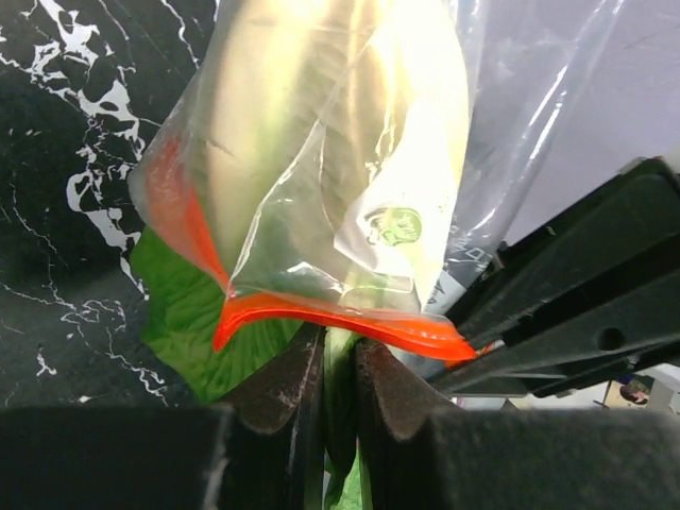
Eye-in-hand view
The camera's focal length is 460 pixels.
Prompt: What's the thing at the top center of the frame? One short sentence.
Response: It's a clear plastic bag with a pale, leafy vegetable inside.

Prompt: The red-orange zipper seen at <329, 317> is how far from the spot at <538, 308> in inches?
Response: Approx. 3.8 in

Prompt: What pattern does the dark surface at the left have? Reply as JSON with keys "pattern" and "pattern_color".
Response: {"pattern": "marble-like veins", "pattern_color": "white"}

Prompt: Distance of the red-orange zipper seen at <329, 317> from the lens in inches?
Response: Approx. 4.5 in

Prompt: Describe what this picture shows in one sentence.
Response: A close-up from a gripper camera of a leafy vegetable partly inside a clear bag with an orange edge, next to a black surface with white veining, with dark gripper parts at the bottom.

